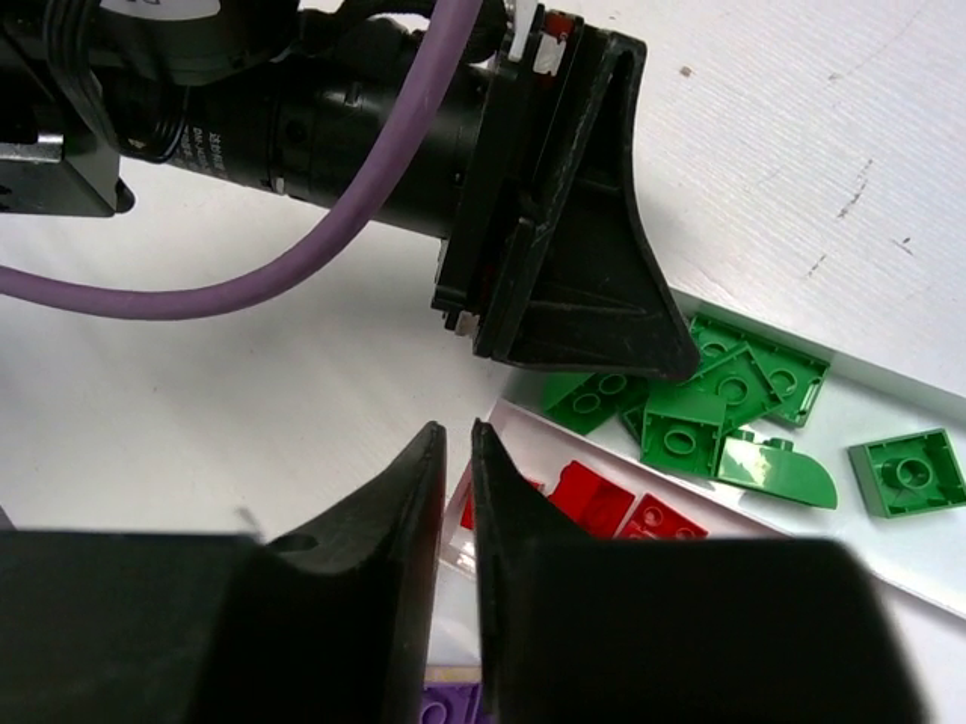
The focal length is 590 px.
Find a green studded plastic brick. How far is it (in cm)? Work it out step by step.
Location: (910, 474)
Edges: (901, 438), (915, 514)
Apparent size = √((915 - 901)² + (514 - 438)²) = 77 px
True size ≈ 3.2 cm
Distance = focal length × true size / apparent size = 590 × 3.2 / 77 = 24.5 cm
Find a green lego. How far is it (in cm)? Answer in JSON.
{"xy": [770, 468], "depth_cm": 24.6}
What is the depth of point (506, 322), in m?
0.184
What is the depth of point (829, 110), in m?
0.298
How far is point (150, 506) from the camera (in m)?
0.362
